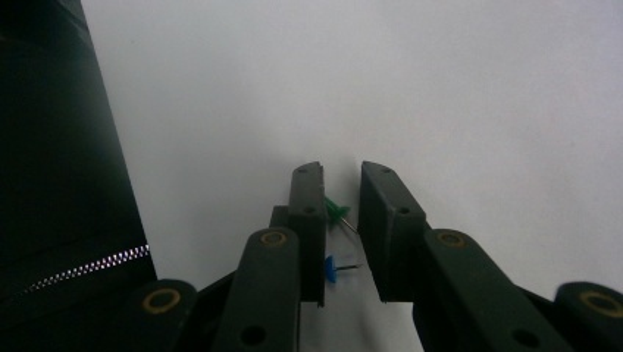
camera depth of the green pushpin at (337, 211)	0.113 metres.
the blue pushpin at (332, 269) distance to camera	0.110 metres.
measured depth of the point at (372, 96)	0.119 metres.
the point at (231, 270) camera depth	0.115 metres.
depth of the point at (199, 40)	0.127 metres.
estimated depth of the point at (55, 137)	0.131 metres.
